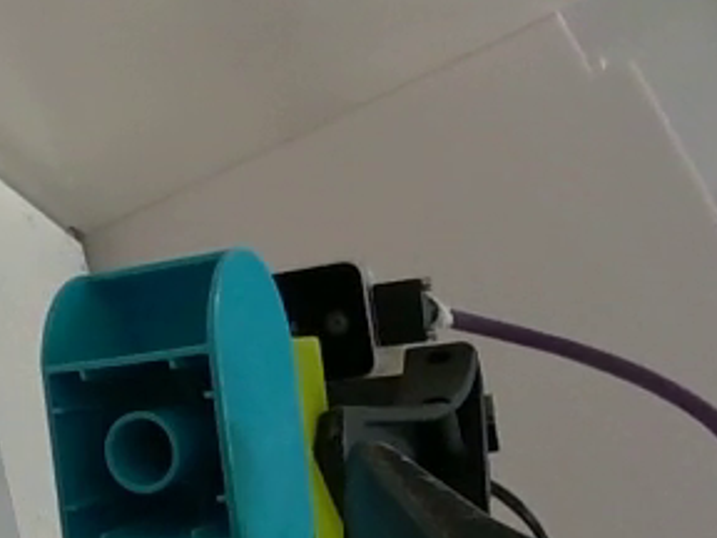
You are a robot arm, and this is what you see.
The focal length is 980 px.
The distance between the camera and the spot at pixel 215,178 comes out to 39.1 inches.
The spot at pixel 255,332 and the spot at pixel 623,205 are 30.6 inches apart.
Of the two, the spot at pixel 648,66 and the spot at pixel 100,38, the one nearest the camera is the spot at pixel 100,38.
A string stretched from the spot at pixel 648,66 to the spot at pixel 314,173 would measure 15.0 inches.
